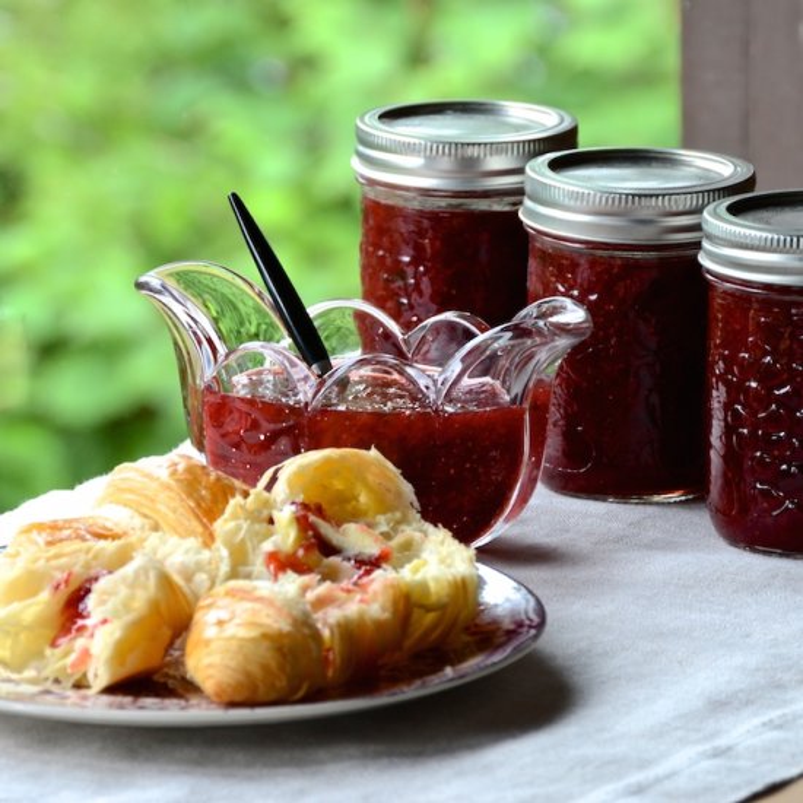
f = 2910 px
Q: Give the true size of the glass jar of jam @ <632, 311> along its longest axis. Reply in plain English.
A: Maybe 0.105 m.
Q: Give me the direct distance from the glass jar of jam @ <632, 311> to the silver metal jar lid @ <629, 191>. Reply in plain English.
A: Roughly 0.036 m.
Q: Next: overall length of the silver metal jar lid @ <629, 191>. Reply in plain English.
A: Roughly 0.069 m at its longest.
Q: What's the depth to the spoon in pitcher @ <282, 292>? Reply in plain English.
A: The depth is 0.865 m.
